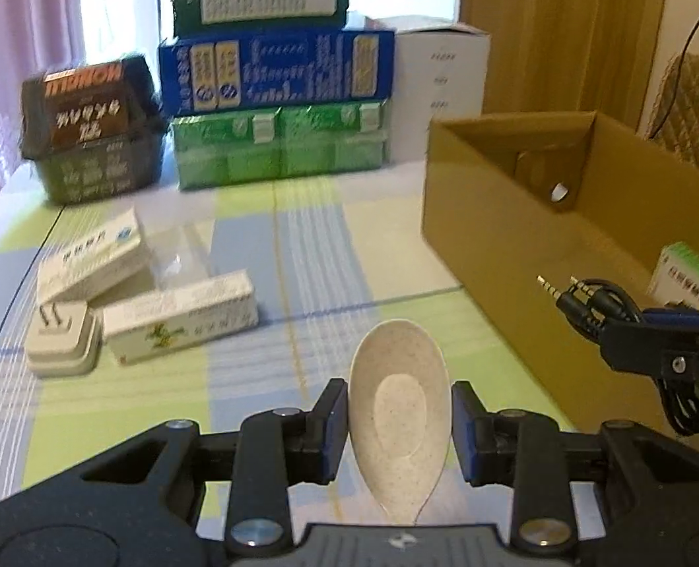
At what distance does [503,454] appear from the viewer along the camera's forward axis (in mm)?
101

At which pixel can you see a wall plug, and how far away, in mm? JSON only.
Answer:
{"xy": [63, 336], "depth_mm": 348}

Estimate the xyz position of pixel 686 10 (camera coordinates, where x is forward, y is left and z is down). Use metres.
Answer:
(0.716, -0.673, -0.564)

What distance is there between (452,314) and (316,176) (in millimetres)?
291

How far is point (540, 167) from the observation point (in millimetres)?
491

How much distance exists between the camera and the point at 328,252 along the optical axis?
0.486 meters

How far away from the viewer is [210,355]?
1.234 feet

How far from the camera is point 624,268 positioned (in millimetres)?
460

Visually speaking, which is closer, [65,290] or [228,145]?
[65,290]

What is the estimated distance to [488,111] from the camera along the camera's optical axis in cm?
83.4

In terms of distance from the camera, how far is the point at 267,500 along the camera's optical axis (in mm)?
70

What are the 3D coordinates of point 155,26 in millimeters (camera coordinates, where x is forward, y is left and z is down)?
(1408, 675, -853)

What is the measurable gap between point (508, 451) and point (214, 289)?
0.314 meters

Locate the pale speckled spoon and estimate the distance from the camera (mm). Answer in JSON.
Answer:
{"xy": [400, 418], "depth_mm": 154}

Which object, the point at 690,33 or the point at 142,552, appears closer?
the point at 142,552

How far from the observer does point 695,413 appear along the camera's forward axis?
0.436 feet

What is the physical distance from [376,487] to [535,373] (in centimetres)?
24.2

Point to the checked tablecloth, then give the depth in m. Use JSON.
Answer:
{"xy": [115, 399], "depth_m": 0.336}

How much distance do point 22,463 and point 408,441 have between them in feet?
0.977
